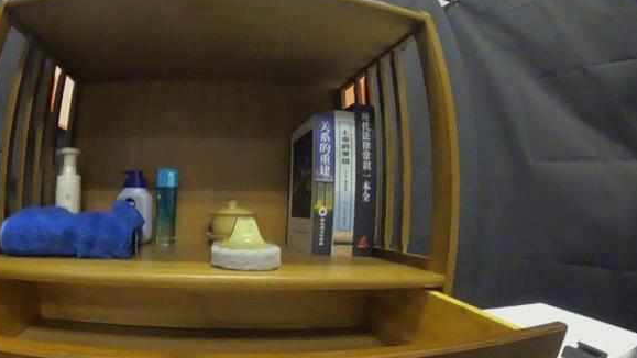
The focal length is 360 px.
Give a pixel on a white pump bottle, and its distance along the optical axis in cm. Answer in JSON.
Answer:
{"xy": [68, 180], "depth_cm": 51.2}

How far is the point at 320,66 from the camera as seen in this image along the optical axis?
657mm

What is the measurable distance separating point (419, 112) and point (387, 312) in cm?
82.8

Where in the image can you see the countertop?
[368, 268]

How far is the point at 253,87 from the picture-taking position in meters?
0.750

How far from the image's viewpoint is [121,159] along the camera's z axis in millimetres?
642

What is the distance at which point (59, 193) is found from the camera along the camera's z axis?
0.500 meters

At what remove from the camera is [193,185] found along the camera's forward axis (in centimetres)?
68.1

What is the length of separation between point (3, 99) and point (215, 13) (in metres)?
0.968

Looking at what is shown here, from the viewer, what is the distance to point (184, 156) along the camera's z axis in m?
0.685

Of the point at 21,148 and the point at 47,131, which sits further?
the point at 47,131

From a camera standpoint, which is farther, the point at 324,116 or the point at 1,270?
the point at 324,116

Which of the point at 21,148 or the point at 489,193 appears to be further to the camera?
the point at 489,193

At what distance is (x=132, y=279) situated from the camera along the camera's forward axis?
301 millimetres

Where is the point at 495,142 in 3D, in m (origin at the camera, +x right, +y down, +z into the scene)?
(0.750, -0.210, 1.337)

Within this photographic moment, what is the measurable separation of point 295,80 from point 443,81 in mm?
371

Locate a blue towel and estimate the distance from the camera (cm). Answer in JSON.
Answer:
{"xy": [70, 233], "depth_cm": 34.3}

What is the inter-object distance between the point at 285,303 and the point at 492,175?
3.809ft

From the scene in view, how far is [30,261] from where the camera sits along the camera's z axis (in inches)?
11.57

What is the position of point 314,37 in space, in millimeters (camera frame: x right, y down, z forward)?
(9, -268, 543)
